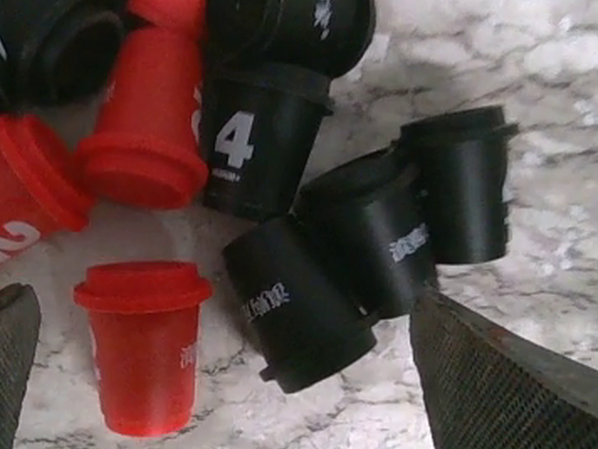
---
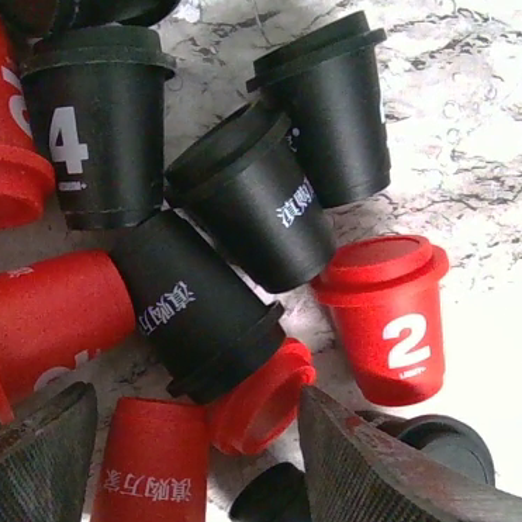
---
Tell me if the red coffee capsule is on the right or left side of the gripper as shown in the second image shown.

right

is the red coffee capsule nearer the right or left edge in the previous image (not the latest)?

left

